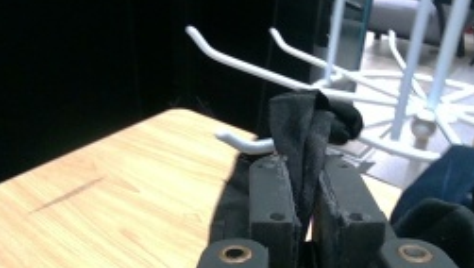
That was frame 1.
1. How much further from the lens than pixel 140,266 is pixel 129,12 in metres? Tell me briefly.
About 0.969 metres.
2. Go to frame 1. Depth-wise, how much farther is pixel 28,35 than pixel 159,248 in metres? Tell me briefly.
0.721 metres more distance.
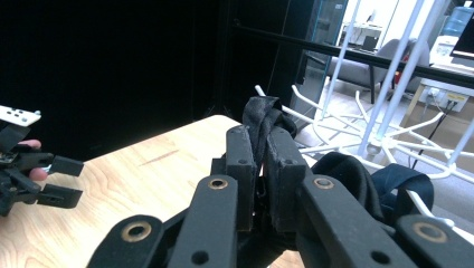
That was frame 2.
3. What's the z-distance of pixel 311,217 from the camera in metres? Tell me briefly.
Pixel 311,217 sits about 0.065 metres away.
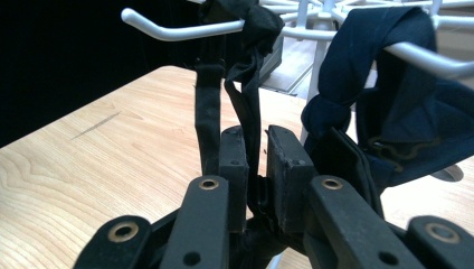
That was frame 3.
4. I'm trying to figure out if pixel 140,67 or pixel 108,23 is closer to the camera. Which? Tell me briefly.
Pixel 108,23, I think.
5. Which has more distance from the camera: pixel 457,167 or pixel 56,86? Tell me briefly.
Looks like pixel 56,86.
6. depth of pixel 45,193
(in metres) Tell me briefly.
About 0.287 metres.
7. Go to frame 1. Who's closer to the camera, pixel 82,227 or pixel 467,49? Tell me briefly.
Pixel 82,227, by the look of it.
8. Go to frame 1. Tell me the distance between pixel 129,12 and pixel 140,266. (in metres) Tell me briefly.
1.111 metres
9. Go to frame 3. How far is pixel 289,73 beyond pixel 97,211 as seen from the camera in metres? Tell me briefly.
Pixel 289,73 is 1.740 metres farther back.
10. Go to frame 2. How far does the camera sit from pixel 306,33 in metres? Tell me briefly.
About 1.286 metres from the camera.
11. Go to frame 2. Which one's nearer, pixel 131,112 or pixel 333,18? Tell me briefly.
Should be pixel 131,112.
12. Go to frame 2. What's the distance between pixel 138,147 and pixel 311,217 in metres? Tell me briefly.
Best guess: 0.486 metres.
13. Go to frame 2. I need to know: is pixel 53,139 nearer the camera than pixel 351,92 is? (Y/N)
Y
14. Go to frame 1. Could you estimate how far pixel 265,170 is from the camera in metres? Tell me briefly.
Around 0.095 metres.
